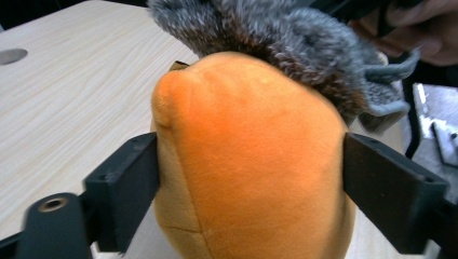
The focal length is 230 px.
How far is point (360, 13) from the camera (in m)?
0.120
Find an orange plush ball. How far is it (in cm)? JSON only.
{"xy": [252, 202], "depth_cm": 7.9}
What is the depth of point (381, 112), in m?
0.114
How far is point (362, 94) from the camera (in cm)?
10.7
